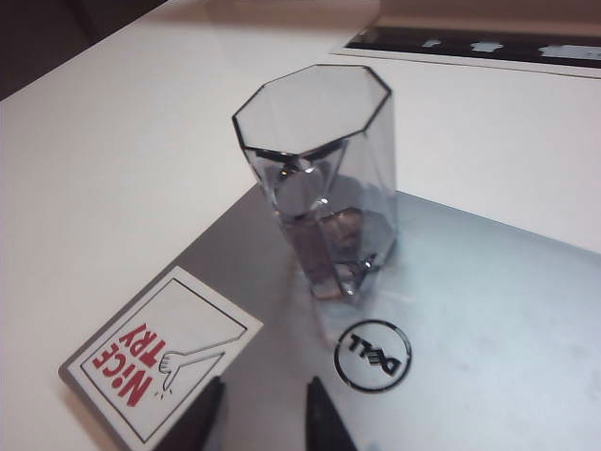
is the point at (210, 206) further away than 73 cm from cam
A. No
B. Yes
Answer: A
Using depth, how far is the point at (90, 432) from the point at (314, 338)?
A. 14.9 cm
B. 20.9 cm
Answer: A
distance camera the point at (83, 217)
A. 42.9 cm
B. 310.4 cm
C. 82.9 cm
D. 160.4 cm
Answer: A
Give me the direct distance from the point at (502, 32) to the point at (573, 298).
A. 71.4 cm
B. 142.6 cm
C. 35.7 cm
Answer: C
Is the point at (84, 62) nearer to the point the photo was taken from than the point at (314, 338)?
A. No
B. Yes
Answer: A
